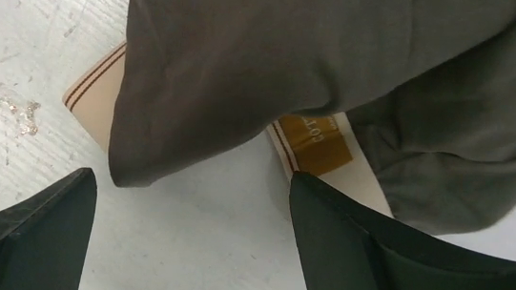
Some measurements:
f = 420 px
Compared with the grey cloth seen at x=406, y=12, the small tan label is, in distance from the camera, farther.
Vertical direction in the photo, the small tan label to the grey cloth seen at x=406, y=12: up.
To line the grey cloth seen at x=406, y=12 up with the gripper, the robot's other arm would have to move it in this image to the left.
